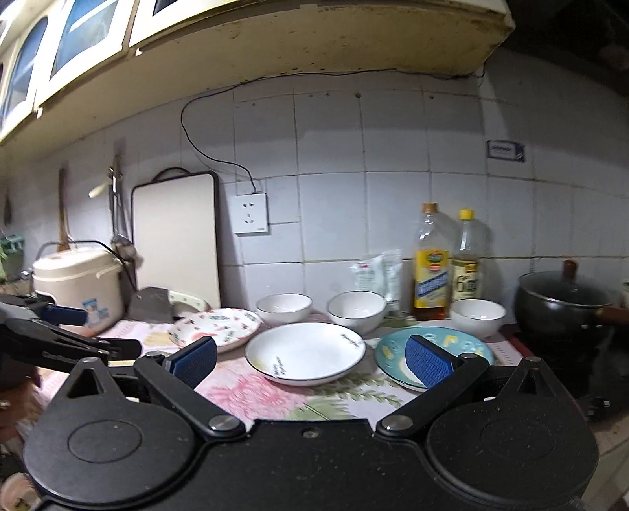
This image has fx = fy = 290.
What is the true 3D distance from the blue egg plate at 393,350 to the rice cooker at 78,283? About 70.0 cm, straight-line.
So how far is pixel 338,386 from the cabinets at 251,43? The distance is about 61.4 cm.
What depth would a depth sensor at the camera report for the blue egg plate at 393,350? Its depth is about 48.3 cm.
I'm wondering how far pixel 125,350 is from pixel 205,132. Roughly 61.1 cm.
